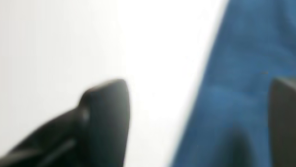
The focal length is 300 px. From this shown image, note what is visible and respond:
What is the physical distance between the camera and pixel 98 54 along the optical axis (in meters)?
0.181

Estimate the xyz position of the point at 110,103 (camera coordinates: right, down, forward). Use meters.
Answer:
(-0.012, 0.007, 0.102)

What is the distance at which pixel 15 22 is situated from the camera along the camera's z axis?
192mm

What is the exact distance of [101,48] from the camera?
18.2cm

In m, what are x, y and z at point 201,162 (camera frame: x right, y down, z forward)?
(0.029, 0.043, 0.159)

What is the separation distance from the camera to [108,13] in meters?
0.187

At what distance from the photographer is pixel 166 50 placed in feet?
0.579

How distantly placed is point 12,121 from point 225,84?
118 mm

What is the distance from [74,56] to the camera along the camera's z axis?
183mm

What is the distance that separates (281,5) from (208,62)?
5.6 cm

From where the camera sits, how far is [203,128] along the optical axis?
16.3cm

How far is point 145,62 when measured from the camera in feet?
0.579

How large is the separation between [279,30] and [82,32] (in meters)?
0.113

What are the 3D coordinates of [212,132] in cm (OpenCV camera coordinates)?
(3.6, 2.7, 16.2)

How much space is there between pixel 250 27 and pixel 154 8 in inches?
2.24

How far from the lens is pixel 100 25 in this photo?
185 mm

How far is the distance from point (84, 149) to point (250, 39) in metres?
0.122
